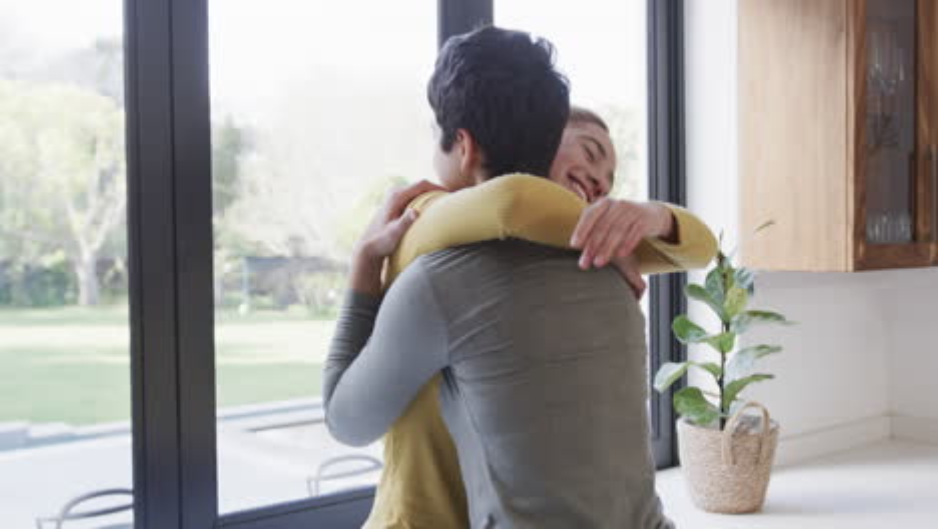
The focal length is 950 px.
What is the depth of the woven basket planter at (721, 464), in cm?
209.8
